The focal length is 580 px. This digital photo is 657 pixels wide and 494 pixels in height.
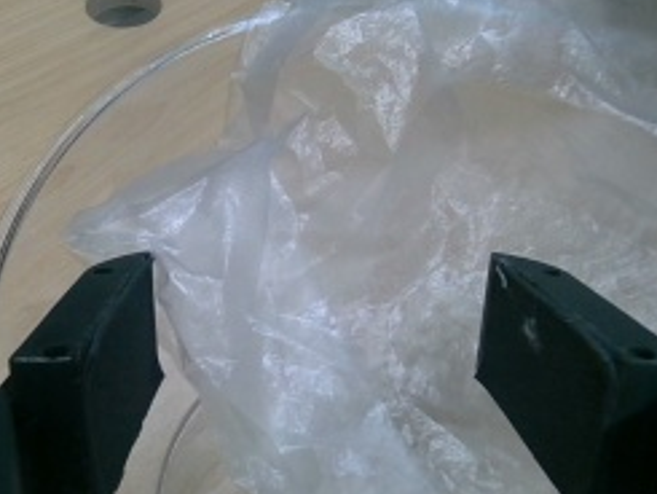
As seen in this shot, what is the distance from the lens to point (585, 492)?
77mm

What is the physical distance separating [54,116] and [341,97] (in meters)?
0.23

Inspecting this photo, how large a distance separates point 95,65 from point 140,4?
0.07 metres

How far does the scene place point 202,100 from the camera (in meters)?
0.34

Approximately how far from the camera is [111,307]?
75 mm

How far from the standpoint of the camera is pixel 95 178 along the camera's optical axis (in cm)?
29.1

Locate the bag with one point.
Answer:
(446, 210)

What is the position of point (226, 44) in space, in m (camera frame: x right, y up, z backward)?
(-0.066, 0.129, -0.369)

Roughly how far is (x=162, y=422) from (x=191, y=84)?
204 mm

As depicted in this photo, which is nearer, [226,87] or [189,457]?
[189,457]

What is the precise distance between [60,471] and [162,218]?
0.189 feet

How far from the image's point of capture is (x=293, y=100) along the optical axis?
0.15 m

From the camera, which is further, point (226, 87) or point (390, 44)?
point (226, 87)

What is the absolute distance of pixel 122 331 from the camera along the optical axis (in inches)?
3.04

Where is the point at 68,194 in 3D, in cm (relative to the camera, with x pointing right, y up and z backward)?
(-13.2, 2.7, -28.2)

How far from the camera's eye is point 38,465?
65 millimetres

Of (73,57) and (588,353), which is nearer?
(588,353)

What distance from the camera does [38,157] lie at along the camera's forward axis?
293 millimetres
